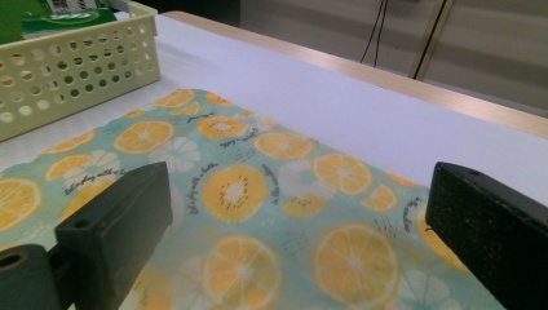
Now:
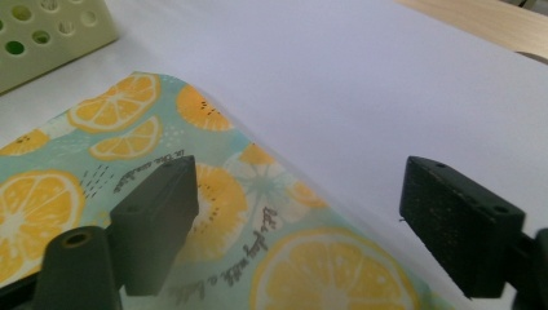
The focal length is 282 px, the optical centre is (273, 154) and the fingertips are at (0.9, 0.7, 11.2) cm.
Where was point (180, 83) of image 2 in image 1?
[205, 91]
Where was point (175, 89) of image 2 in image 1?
[203, 93]
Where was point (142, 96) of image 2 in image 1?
[187, 96]
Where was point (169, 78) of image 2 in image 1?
[199, 90]
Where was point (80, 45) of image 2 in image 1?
[143, 81]
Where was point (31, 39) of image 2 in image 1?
[123, 75]
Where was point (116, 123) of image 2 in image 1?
[178, 105]
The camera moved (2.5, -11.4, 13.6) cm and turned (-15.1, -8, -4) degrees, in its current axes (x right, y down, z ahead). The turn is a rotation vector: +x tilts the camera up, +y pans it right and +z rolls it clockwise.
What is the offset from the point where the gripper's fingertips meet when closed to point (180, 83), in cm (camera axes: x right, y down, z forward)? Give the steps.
Same point in image 1: (205, 91)
Lens distortion: small
Without the rotation = (205, 91) rotated by (15.1, 8, 4) degrees = (249, 5)
Shift in y = 5 - 83 = -78 px
Pixels from centre = 5 - 154 = -149 px
Depth = (focal length * move down - pixels from centre * move ahead) / shift = (282 * (-11.4) - (-149) * 13.6) / (-78) = (-3214.8 - (-2026.4)) / (-78) = -1188.4 / (-78) = 15.2 cm
Right of the camera = (x - centre x) * depth / focal length = (180 - 273) * 15.2 / 282 = -5.0 cm
Down from the camera = (y - centre y) * depth / focal length = (83 - 154) * 15.2 / 282 = -3.8 cm
Offset = (right, down, depth) - fingertips = (-5.0, -3.8, 15.2) - (0.9, 0.7, 11.2) = (-5.9, -4.5, 4.0) cm
Between the fingers? no
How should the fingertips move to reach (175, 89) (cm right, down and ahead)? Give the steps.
Same point in image 1: (203, 93)
Lens distortion: small
Without the rotation = (203, 93) rotated by (15.1, 8, 4) degrees = (246, 7)
Shift in y = 7 - 89 = -82 px
Pixels from centre = 7 - 154 = -147 px
Depth = (focal length * move down - pixels from centre * move ahead) / shift = (282 * (-11.4) - (-147) * 13.6) / (-82) = (-3214.8 - (-1999.2)) / (-82) = -1215.6 / (-82) = 14.8 cm
Right of the camera = (x - centre x) * depth / focal length = (175 - 273) * 14.8 / 282 = -5.1 cm
Down from the camera = (y - centre y) * depth / focal length = (89 - 154) * 14.8 / 282 = -3.4 cm
Offset = (right, down, depth) - fingertips = (-5.1, -3.4, 14.8) - (0.9, 0.7, 11.2) = (-6.0, -4.1, 3.6) cm
Between the fingers? no
